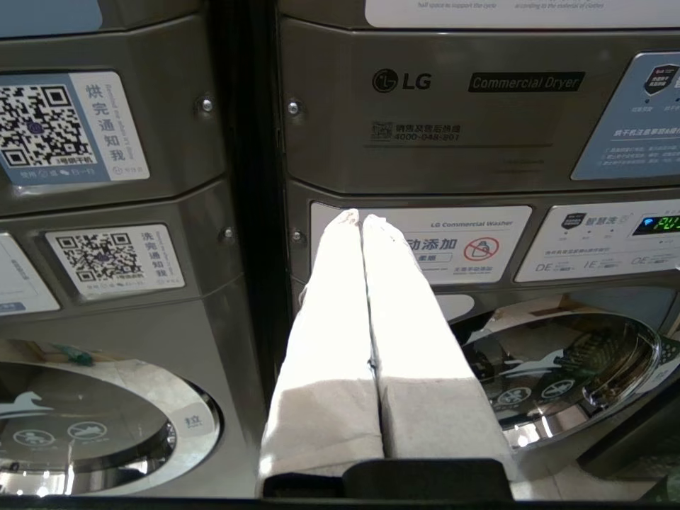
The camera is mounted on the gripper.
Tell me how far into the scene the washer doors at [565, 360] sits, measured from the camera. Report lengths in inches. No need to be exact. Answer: 28 inches.
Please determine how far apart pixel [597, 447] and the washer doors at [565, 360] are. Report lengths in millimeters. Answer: 611 millimeters.
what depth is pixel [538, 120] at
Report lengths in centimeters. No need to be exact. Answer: 34 centimeters.
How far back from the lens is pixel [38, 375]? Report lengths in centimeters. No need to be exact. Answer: 55 centimeters.
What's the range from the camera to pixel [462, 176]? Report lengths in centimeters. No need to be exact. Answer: 38 centimeters.
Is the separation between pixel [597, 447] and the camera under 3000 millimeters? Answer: Yep.
